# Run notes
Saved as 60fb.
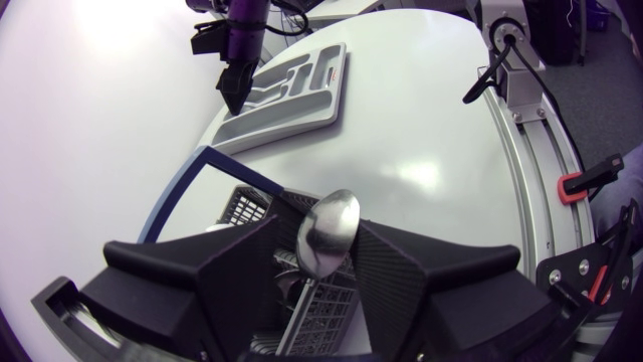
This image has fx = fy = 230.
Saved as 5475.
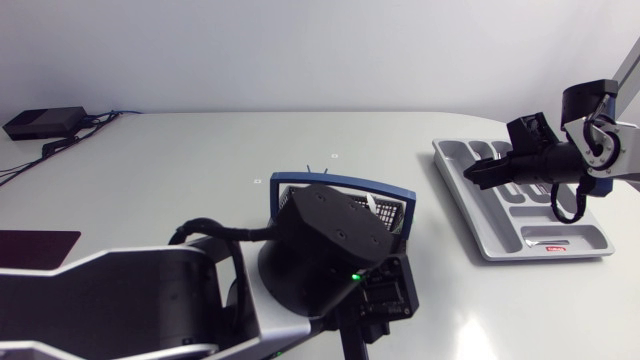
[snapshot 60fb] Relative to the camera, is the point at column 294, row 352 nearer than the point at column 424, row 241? No
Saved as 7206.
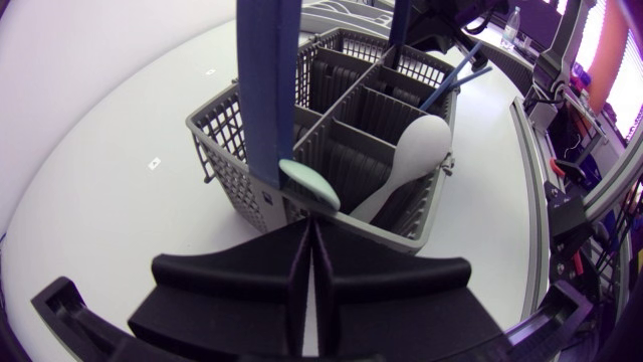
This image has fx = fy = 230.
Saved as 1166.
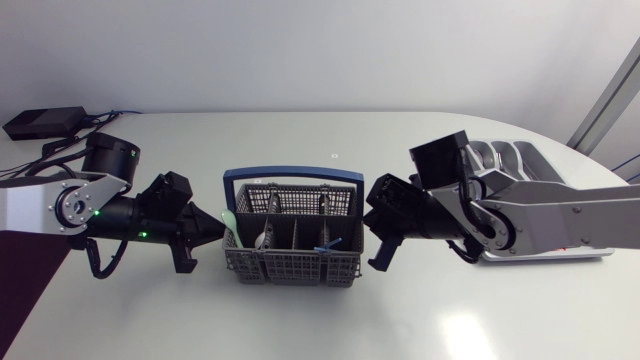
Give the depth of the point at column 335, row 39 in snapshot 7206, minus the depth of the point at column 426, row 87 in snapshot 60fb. -9.6 centimetres
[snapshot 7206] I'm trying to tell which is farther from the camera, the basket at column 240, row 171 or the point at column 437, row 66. The point at column 437, row 66
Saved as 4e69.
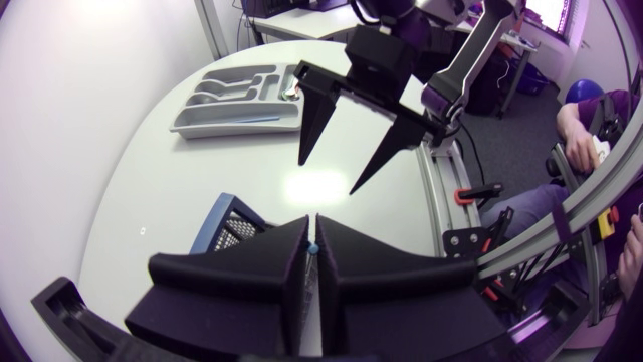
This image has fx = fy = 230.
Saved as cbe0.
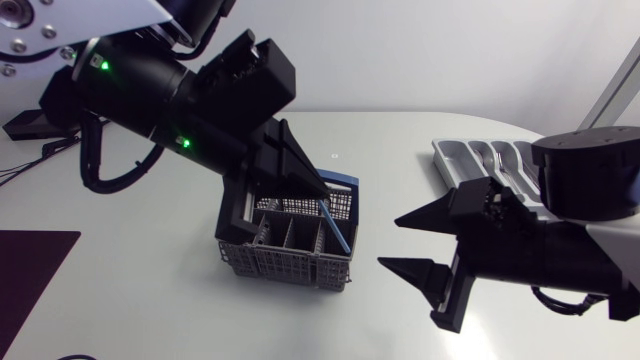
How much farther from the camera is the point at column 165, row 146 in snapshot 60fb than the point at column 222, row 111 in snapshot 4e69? 13.4 centimetres
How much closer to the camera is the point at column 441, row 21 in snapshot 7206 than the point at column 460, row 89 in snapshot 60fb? 10.7 centimetres
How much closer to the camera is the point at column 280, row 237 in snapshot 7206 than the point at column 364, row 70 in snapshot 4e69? 10.8 centimetres
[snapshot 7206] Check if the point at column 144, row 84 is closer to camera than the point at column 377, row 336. No
